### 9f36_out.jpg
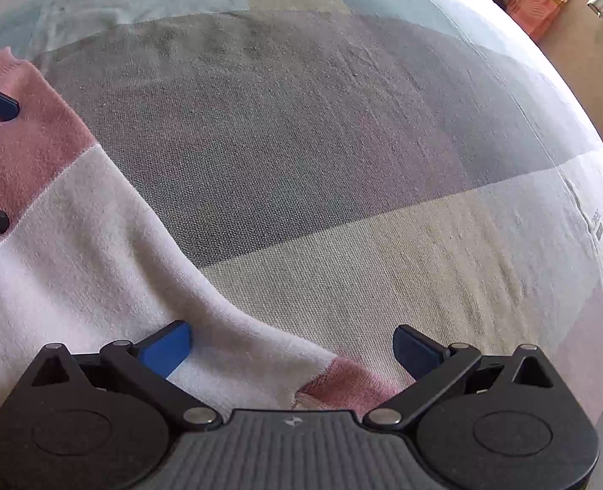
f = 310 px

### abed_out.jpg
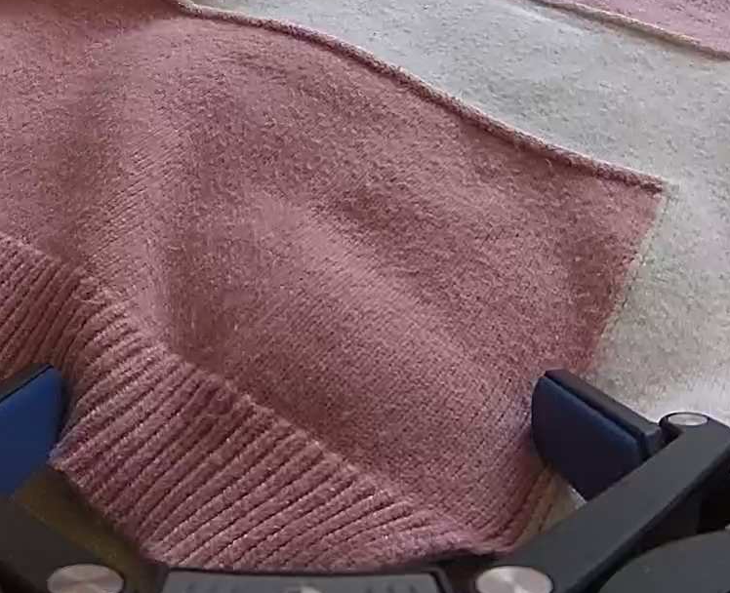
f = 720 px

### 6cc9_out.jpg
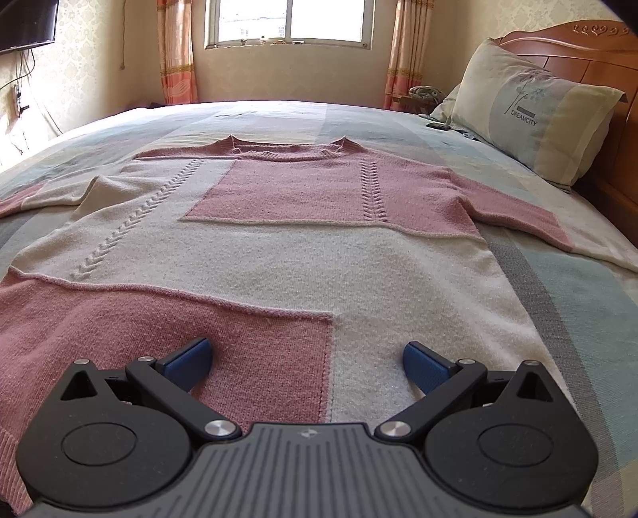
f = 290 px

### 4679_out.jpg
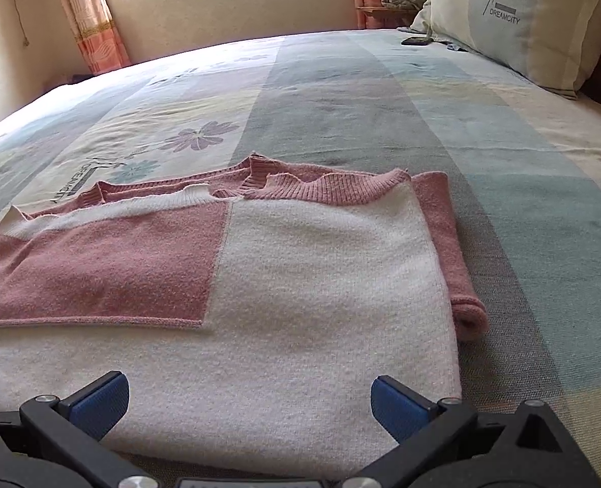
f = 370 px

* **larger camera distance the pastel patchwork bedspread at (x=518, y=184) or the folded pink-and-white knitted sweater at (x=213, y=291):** The pastel patchwork bedspread
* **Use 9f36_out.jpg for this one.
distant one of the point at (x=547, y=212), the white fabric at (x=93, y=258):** The point at (x=547, y=212)
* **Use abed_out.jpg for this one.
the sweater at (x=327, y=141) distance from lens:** 20.2 cm
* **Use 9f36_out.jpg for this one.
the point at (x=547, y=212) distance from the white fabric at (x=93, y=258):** 40.3 cm
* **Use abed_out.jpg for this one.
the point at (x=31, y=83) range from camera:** 21.2 cm
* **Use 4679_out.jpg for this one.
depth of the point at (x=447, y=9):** 86.7 cm
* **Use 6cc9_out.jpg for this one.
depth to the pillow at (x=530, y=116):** 53.2 cm
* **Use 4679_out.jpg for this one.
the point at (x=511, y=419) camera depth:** 7.6 cm
